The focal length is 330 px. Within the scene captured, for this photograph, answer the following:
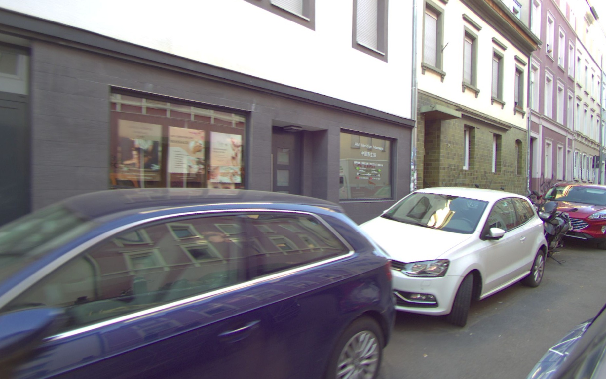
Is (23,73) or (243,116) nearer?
(23,73)

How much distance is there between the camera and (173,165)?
519cm

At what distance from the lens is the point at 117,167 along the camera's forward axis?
4.69 metres

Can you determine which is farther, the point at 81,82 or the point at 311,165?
the point at 311,165

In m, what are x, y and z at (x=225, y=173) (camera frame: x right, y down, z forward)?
(-1.38, -0.28, 5.81)

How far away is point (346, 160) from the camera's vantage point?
19.7 m

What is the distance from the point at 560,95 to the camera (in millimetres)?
20155

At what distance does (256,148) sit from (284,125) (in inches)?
52.1

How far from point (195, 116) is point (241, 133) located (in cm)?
84

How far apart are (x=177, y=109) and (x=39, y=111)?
1859 mm

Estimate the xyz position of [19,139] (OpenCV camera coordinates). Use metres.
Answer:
(-3.56, -0.60, 4.04)

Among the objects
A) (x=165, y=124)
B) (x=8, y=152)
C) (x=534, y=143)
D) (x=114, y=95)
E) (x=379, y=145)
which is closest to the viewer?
(x=8, y=152)

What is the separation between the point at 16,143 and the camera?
13.2ft

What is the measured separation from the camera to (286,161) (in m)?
7.28

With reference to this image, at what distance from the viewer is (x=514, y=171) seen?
1501cm

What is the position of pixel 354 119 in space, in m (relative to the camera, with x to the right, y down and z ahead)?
(1.22, -1.60, 7.80)

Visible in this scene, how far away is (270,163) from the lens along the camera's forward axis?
6.22 metres

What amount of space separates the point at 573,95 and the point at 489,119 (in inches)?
616

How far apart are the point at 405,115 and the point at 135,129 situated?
673 centimetres

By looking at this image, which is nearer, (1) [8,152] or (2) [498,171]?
(1) [8,152]

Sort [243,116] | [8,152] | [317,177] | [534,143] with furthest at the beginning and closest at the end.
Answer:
[534,143] → [317,177] → [243,116] → [8,152]

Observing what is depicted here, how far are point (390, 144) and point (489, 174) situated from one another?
6.44m

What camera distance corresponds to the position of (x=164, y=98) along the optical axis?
504cm
